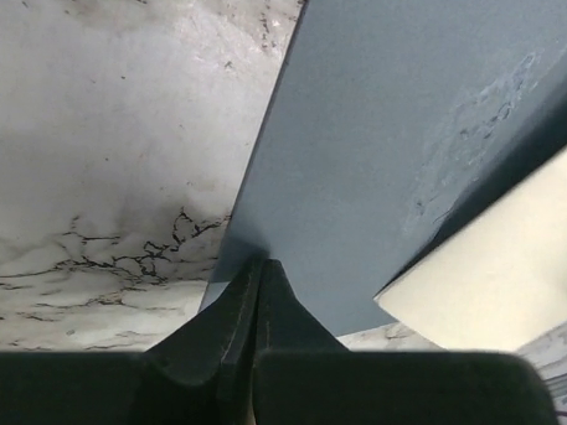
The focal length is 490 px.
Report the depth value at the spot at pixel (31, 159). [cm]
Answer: Approx. 9.4 centimetres
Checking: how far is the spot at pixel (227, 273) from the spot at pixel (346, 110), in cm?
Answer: Approx. 6.2 centimetres
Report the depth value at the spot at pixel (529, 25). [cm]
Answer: Approx. 12.4 centimetres
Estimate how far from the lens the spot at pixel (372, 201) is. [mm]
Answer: Approx. 153 millimetres
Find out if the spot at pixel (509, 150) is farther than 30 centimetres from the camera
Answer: No
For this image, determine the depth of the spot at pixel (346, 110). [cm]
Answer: Approx. 12.0 centimetres
